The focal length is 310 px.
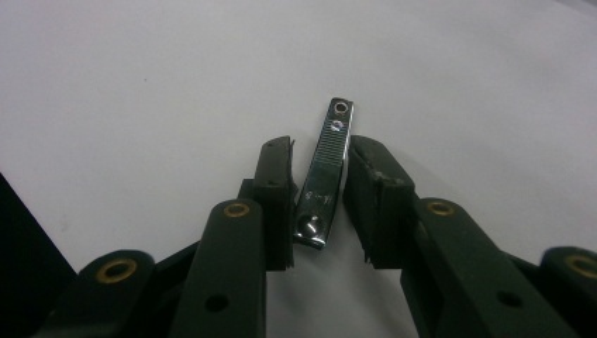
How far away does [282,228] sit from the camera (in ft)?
0.252

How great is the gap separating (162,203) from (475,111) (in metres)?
0.121

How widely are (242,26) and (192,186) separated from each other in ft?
0.250

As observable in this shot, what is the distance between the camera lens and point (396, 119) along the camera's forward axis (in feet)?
0.376

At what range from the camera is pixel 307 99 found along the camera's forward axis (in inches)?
4.79

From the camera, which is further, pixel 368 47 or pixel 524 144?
pixel 368 47

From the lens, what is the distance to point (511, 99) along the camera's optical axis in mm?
112

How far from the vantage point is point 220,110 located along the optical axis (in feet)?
0.409

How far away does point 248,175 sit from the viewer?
113 millimetres

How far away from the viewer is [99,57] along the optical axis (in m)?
0.141

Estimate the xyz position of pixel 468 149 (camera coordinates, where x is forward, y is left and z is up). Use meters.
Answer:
(0.108, -0.060, 0.007)

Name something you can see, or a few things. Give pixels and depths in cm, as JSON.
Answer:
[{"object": "nail clipper", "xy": [324, 175], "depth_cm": 9.4}]

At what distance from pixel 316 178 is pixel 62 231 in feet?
0.322

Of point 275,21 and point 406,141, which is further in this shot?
point 275,21

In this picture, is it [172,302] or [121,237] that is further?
[121,237]

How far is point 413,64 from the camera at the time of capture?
4.80 inches

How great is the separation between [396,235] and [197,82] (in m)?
0.102

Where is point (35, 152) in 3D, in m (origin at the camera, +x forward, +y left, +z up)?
(0.127, 0.110, 0.007)
